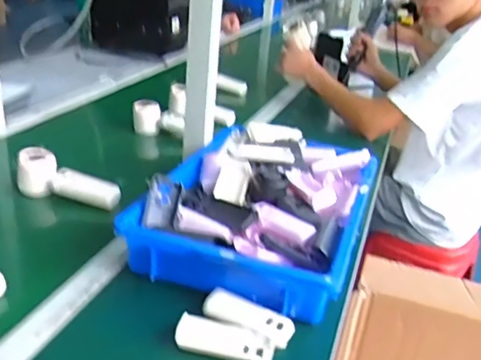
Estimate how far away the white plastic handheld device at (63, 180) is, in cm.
86.2
